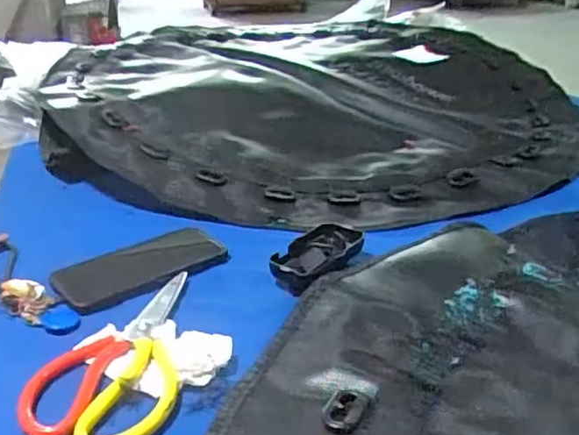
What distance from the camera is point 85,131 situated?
2.689 feet

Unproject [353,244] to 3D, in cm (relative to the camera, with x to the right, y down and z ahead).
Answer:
(6.4, 2.7, 62.6)

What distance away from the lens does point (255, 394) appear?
0.456 metres

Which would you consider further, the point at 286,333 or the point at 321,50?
the point at 321,50

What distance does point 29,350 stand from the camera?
500 millimetres

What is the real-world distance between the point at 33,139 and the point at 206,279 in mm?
521

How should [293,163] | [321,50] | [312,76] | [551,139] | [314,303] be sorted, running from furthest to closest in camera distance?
[321,50], [312,76], [551,139], [293,163], [314,303]

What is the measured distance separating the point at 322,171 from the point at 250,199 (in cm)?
13.3

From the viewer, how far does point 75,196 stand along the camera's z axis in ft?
2.708

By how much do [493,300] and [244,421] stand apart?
9.06 inches

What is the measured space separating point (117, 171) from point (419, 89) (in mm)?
639

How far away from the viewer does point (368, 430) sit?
41.7 cm

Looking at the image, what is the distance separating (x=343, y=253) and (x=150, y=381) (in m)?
0.230

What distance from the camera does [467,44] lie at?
130.8 cm

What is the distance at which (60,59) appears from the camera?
3.818 ft

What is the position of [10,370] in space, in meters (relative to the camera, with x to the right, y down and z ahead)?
(-0.216, 0.119, 0.474)

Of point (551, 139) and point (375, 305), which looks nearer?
point (375, 305)

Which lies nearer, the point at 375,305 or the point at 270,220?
the point at 375,305

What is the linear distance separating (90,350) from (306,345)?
17.2 cm

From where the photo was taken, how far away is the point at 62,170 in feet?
2.731

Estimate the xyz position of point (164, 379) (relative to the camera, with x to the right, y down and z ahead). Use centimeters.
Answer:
(-9.3, 12.1, 46.2)

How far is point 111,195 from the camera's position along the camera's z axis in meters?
0.773

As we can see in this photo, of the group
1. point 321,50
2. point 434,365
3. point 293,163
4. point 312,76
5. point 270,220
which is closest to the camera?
point 434,365
